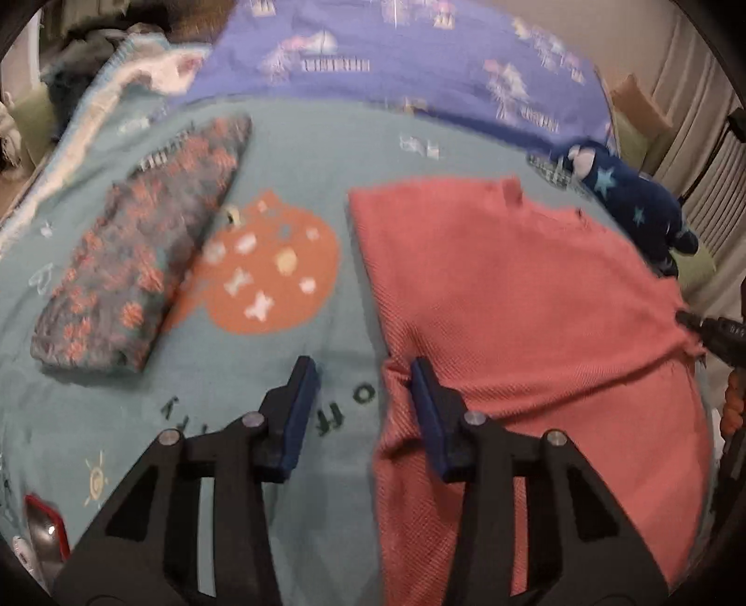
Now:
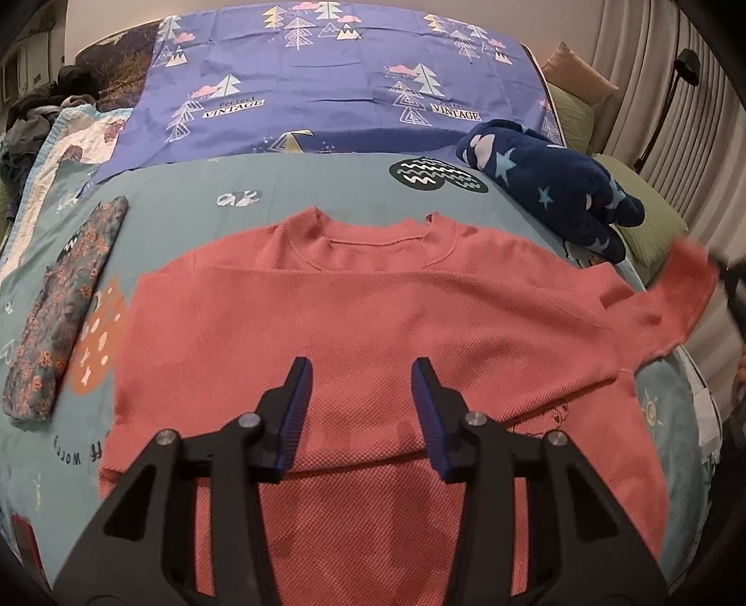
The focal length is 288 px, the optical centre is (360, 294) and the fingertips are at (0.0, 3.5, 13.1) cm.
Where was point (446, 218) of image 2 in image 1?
[587, 215]
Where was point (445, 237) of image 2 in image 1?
[594, 229]
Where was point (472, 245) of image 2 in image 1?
[610, 241]
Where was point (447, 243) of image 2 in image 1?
[596, 233]
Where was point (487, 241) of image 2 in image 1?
[615, 240]
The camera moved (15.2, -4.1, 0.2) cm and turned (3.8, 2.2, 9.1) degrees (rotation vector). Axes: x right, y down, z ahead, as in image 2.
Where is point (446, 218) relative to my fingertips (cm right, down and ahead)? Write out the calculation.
In image 1: (587, 215)
Lens distortion: too large to triangulate
Estimated depth ≈ 25.3 cm
Right of the camera ≈ 8.1 cm
Down from the camera ≈ -7.1 cm
Offset = (right, down, depth) − fingertips = (8.1, -7.1, 25.3) − (0.0, 3.5, 13.1) = (8.1, -10.6, 12.2) cm
Would closing now pinch that exact spot? no
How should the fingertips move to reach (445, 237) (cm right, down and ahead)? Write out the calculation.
In image 1: (594, 229)
Lens distortion: too large to triangulate
Estimated depth ≈ 23.1 cm
Right of the camera ≈ 7.2 cm
Down from the camera ≈ -4.8 cm
Offset = (right, down, depth) − fingertips = (7.2, -4.8, 23.1) − (0.0, 3.5, 13.1) = (7.2, -8.3, 10.0) cm
Would closing now pinch that exact spot? no
